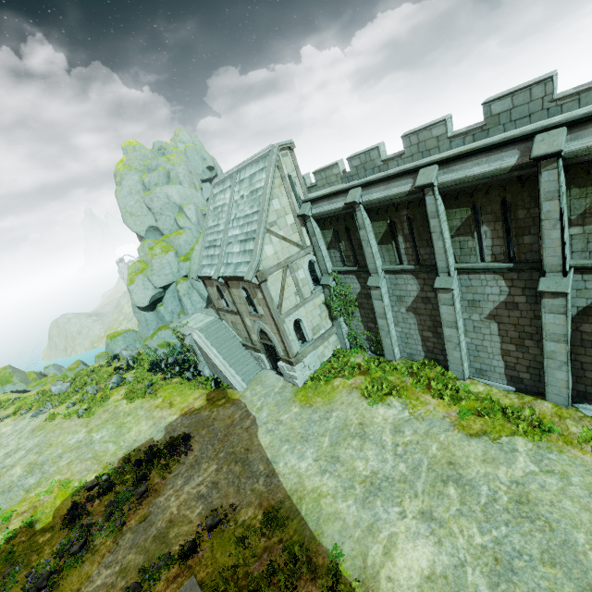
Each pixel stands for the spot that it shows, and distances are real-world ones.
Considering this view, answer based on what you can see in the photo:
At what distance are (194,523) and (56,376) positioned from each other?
31288 millimetres

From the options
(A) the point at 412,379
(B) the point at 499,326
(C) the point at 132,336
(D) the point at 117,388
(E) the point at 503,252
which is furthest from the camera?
(C) the point at 132,336

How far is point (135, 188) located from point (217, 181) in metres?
12.3

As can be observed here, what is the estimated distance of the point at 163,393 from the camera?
22.6 meters

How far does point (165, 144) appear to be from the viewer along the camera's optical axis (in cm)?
3809

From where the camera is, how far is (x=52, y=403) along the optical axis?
2619 cm

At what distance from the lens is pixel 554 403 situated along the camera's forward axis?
38.0 feet

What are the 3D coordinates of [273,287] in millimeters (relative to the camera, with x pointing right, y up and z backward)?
(-1294, 502, -16906)

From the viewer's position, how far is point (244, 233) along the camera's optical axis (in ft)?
57.9

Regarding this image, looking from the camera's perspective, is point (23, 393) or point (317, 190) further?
point (23, 393)

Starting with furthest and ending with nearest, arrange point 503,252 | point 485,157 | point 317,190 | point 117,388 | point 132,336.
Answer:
1. point 132,336
2. point 117,388
3. point 317,190
4. point 503,252
5. point 485,157

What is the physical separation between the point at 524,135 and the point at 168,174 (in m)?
28.8

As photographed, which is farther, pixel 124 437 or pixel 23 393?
pixel 23 393

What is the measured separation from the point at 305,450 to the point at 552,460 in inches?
362

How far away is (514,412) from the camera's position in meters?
11.5

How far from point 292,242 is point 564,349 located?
13.1 metres

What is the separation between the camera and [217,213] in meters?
21.3

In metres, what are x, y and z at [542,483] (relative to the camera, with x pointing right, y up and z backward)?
(7.70, -5.85, -9.24)

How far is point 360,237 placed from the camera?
15367 millimetres

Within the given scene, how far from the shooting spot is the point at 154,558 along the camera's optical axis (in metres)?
11.6

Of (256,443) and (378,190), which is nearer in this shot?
(378,190)

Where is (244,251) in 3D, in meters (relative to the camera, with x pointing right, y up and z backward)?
(-3.01, 2.63, -17.36)

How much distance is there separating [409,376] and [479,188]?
938 cm
